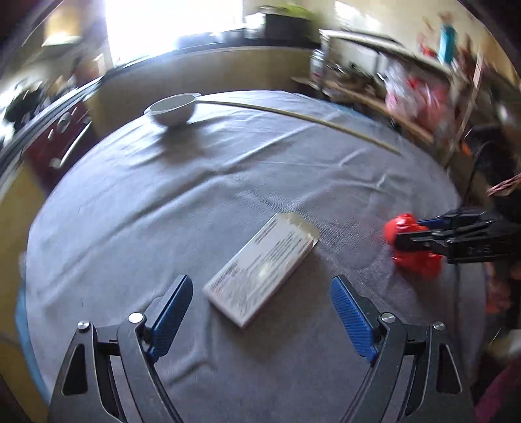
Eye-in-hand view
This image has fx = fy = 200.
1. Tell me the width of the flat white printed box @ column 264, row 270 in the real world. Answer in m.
Around 0.047 m.
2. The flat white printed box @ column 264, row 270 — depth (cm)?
Around 16.3 cm.
